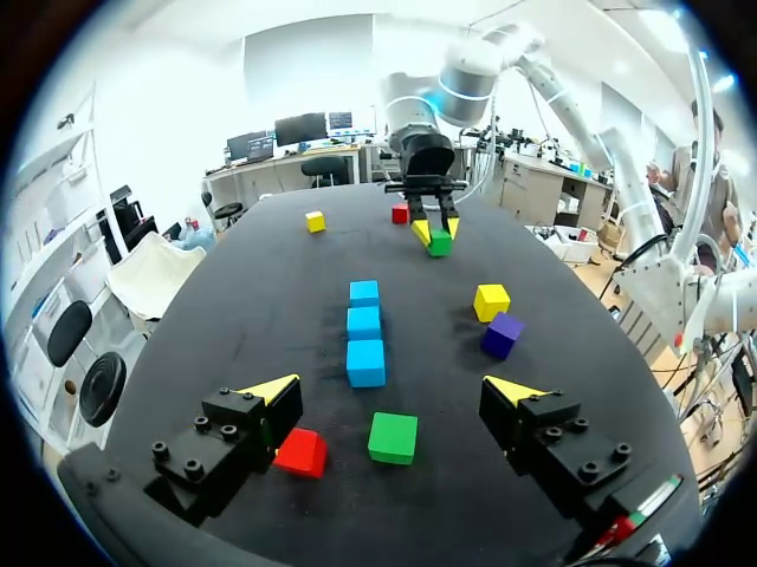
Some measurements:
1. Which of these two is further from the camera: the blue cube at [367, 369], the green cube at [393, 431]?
the blue cube
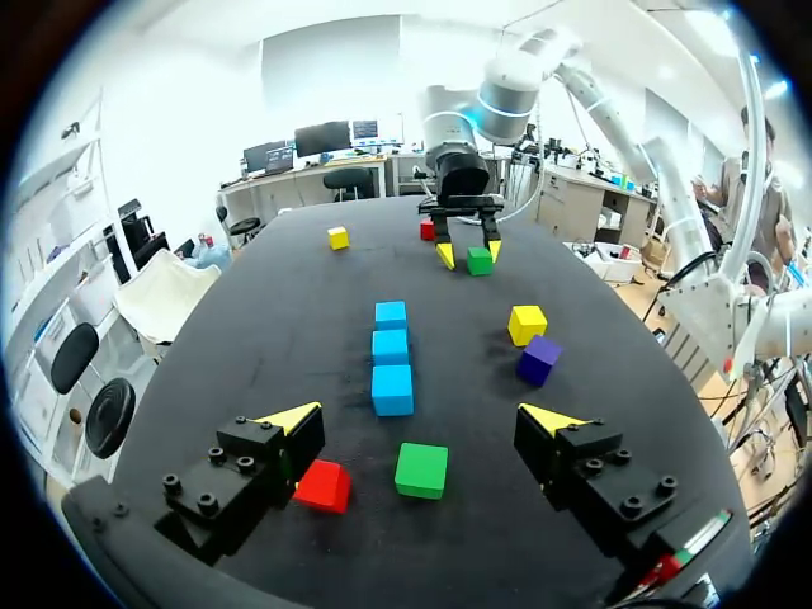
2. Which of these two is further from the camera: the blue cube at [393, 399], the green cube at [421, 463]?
the blue cube
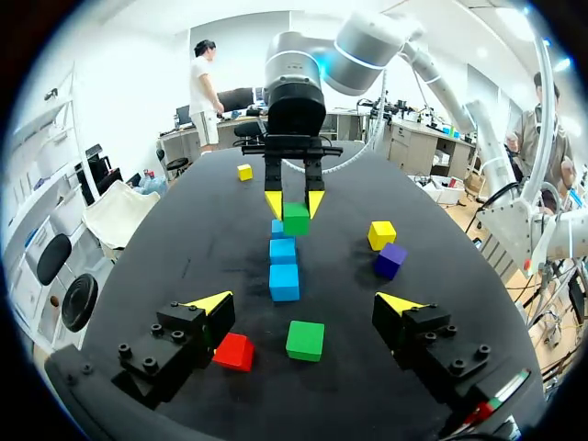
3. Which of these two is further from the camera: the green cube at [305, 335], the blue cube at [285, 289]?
the blue cube
